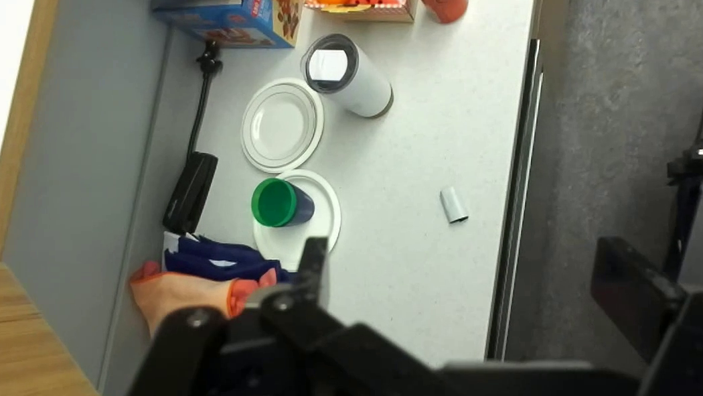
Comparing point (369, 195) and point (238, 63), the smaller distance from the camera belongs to point (369, 195).
